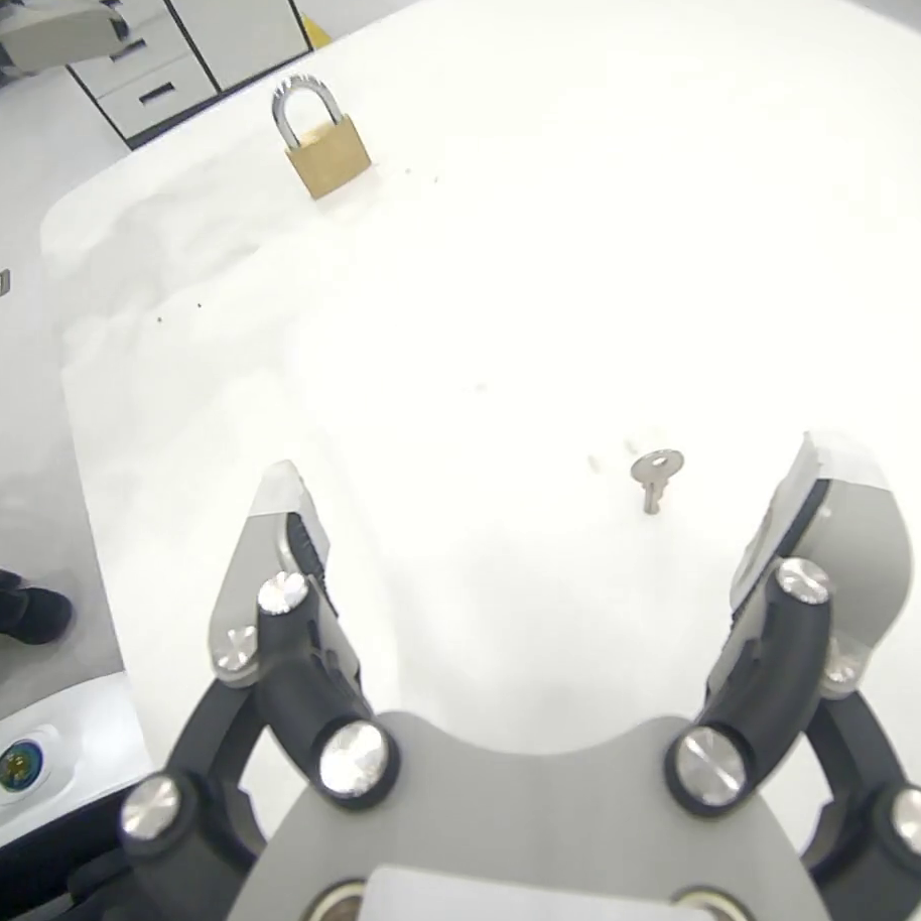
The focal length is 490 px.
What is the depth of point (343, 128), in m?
0.287
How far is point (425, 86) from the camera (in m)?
0.343
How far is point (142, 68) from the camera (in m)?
1.511
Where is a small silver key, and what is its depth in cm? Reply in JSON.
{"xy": [655, 468], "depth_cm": 17.3}
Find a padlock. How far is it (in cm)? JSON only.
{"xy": [329, 157], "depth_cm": 29.3}
